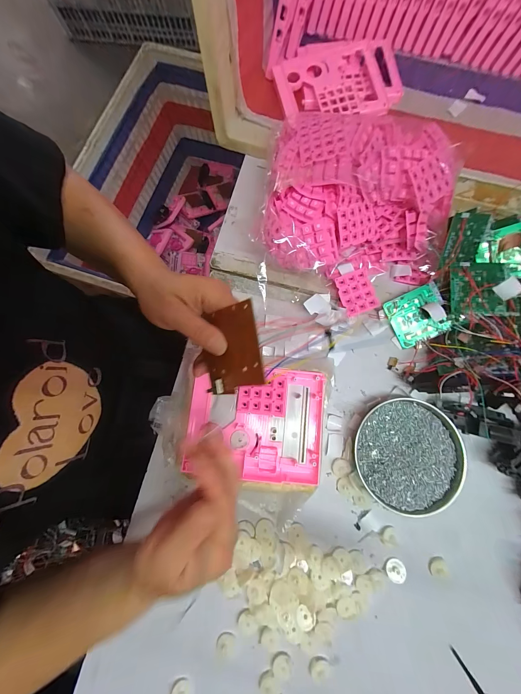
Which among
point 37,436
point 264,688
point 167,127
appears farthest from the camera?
point 167,127

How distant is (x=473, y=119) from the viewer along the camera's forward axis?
0.382m

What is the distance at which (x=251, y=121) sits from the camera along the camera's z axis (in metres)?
0.400

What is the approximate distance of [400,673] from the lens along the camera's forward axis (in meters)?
0.300

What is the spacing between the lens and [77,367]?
0.238 metres

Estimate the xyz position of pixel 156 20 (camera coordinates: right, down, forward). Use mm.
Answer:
(-508, -1617, 1187)

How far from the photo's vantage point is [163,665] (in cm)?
31.8

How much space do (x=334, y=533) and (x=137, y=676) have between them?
277 millimetres

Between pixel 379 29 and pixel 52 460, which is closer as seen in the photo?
pixel 52 460

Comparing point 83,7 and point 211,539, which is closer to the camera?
point 211,539

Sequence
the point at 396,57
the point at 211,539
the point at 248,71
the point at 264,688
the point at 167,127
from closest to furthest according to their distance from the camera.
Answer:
the point at 211,539 → the point at 264,688 → the point at 248,71 → the point at 396,57 → the point at 167,127

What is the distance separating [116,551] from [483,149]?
71.3 cm

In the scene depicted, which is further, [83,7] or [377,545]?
[83,7]

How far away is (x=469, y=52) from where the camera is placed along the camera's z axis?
0.395m

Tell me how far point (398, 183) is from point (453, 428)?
315 millimetres

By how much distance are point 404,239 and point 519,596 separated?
18.44 inches

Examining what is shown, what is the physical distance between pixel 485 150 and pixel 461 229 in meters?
0.194

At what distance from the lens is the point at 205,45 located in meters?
0.285

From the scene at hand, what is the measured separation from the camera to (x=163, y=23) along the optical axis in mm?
1193

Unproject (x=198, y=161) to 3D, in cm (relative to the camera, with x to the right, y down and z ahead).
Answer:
(-27.8, -85.7, 112.8)

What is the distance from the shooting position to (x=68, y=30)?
4.336 ft

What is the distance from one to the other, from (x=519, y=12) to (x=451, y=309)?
0.465 meters

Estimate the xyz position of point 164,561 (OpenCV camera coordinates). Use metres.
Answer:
(-0.068, 0.152, 0.191)
